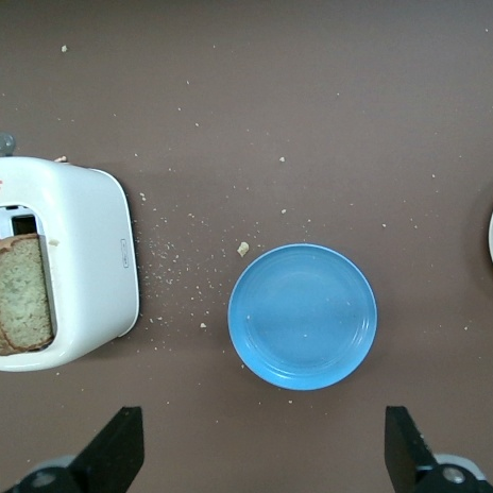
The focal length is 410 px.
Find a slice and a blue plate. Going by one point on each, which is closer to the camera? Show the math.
Slice: pixel (10, 305), depth ~ 36.9 cm
Blue plate: pixel (303, 312), depth ~ 56.4 cm
Compare the depths: 36.9 < 56.4
Closer to the camera: slice
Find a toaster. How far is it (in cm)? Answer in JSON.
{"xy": [1, 197], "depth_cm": 40.7}
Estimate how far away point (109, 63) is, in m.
0.550
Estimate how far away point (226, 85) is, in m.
0.548
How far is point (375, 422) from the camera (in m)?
0.579
